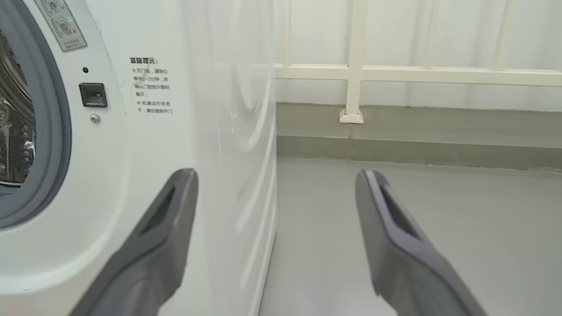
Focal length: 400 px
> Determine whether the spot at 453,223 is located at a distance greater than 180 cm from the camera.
no
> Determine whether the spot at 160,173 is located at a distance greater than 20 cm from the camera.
yes
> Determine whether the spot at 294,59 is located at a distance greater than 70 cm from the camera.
yes
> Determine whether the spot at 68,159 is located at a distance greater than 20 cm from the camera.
yes
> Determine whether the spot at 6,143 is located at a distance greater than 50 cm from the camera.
yes
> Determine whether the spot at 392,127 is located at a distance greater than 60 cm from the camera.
yes
